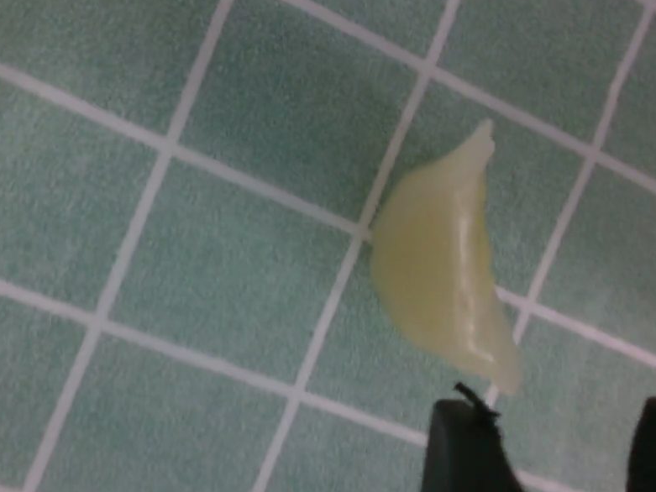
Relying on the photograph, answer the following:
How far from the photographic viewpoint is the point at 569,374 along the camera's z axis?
196mm

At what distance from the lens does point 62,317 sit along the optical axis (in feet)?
0.507

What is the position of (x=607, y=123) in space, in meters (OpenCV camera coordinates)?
(0.068, -0.030, 0.195)

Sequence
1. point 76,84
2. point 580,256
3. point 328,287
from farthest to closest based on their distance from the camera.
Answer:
point 580,256
point 328,287
point 76,84

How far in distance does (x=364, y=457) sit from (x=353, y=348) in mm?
27

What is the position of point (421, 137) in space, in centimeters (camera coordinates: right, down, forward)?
(2.1, -2.5, 17.9)

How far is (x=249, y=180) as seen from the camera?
166 millimetres

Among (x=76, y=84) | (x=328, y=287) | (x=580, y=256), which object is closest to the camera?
(x=76, y=84)

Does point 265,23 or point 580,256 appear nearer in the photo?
point 265,23

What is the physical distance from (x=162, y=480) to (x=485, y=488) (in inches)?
3.65

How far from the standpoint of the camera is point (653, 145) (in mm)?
200

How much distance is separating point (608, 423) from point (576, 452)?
11 mm

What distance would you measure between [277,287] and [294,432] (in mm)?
34

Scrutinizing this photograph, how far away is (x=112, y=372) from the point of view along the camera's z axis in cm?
15.9

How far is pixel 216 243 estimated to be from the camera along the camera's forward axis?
0.164 meters

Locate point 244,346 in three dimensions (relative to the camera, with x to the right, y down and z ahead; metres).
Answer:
(-0.019, 0.022, 0.168)

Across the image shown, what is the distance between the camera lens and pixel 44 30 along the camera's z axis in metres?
0.150

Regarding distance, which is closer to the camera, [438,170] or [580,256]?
[438,170]

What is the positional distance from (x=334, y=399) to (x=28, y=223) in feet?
0.257

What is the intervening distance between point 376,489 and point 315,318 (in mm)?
45

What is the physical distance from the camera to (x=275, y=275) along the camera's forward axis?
6.66 inches

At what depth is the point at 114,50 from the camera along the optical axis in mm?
155
